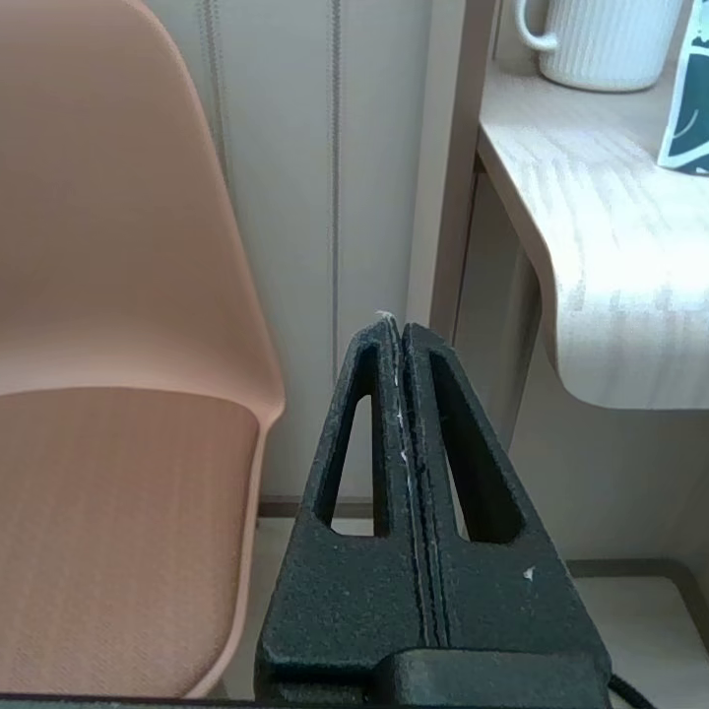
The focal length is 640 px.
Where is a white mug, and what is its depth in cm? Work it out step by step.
Position in the image: (602, 45)
Endpoints: (528, 45), (669, 45)
Size in the image = 669 − 528 = 141 px
Actual size ≈ 9.8 cm
Distance from the camera = focal length × actual size ÷ size in the image = 640 × 9.8 ÷ 141 = 44.5 cm
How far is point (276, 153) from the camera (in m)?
0.583
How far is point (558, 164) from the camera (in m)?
0.354
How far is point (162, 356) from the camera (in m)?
0.629
